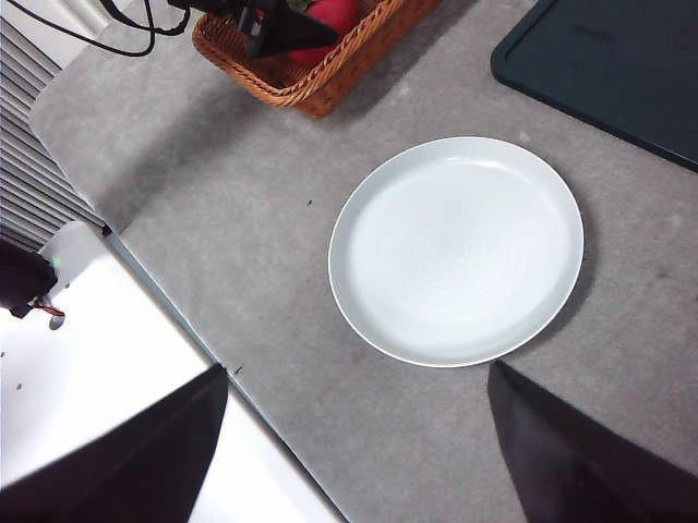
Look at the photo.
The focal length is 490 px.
**Question:** If every pixel's y were replaced by height minus y, which side would the white plate located at (456, 245) land on, right or left?
**Answer:** Right

**Question:** Hit the white plate located at (456, 245) from its right side, as seen in the image: would it move toward the picture's middle?
**Answer:** Yes

